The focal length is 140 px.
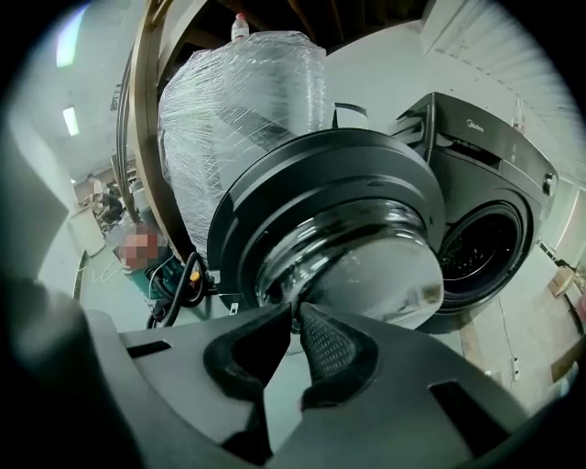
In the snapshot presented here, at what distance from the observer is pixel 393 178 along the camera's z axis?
139 mm

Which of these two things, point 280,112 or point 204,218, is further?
point 204,218

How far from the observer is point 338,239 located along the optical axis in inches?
5.63

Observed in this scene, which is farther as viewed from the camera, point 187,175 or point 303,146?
point 187,175

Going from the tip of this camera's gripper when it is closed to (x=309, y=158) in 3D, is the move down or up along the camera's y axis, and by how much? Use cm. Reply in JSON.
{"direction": "up", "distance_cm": 13.4}

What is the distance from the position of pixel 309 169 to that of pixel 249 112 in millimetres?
307

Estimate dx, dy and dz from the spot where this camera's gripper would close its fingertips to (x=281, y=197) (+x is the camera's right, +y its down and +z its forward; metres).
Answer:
(-0.009, -0.095, 0.036)

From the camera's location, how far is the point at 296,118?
0.292 meters

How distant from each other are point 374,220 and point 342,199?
4.3cm

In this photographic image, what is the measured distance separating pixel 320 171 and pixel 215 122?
377 mm

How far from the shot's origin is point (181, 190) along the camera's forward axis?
1.450ft

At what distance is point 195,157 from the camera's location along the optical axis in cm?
34.4

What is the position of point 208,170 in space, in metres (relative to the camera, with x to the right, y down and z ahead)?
(-0.270, -0.201, 0.358)

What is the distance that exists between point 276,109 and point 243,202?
306 millimetres

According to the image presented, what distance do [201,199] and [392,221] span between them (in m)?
0.537

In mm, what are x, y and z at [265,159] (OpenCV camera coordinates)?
(-34, -85, 140)

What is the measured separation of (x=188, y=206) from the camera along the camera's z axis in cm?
47.3

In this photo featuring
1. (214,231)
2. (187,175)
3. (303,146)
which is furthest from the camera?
(187,175)

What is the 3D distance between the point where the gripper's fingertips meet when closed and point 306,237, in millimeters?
68

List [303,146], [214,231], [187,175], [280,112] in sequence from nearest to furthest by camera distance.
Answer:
[303,146], [214,231], [280,112], [187,175]

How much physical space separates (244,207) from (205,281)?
0.827 meters

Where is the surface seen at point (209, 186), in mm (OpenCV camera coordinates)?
(-279, -161, 386)

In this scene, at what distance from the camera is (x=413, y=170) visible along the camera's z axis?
0.452ft

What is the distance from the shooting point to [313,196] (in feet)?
0.467

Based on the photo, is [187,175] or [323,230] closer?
[323,230]

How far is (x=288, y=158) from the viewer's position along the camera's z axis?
0.136 metres

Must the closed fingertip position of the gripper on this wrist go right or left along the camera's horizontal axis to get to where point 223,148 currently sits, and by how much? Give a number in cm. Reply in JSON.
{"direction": "left", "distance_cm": 19.2}
